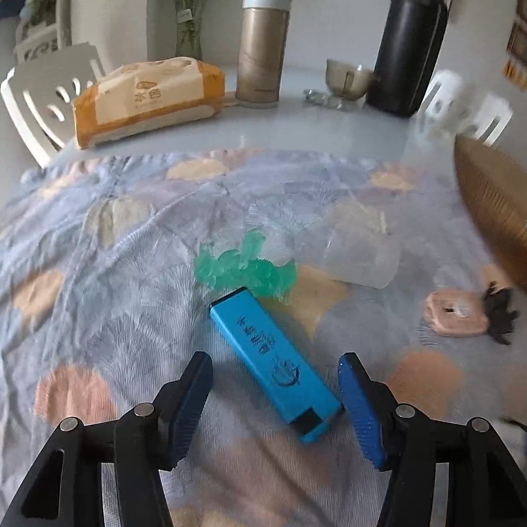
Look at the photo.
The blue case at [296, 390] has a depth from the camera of 110 millimeters.
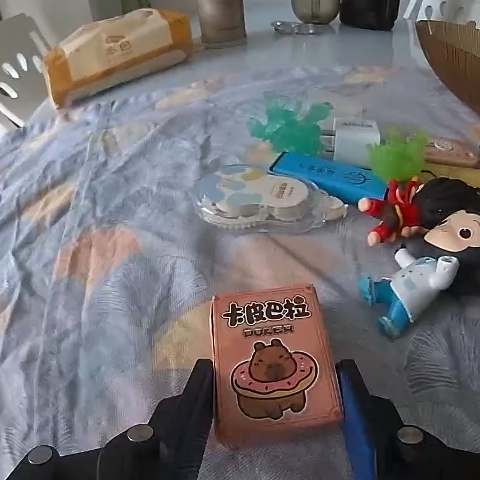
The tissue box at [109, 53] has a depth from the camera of 315 millimeters.
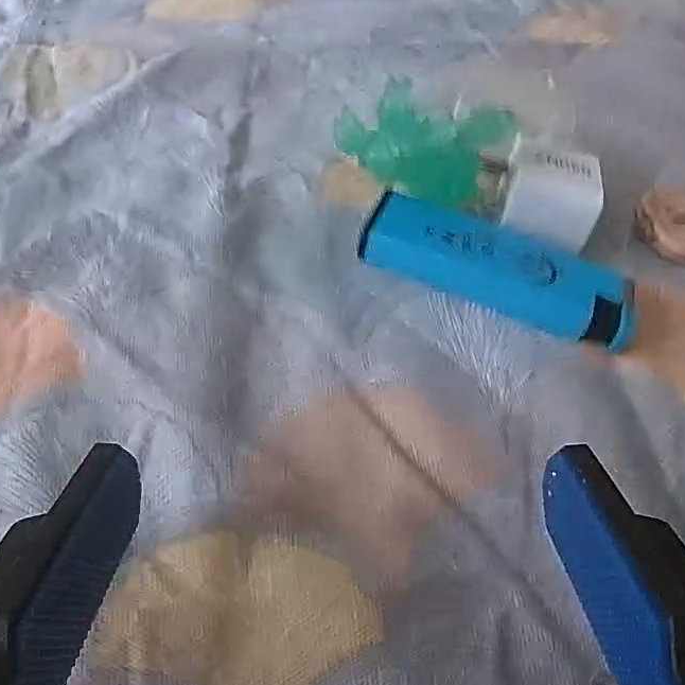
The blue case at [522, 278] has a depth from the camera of 174 millimeters.
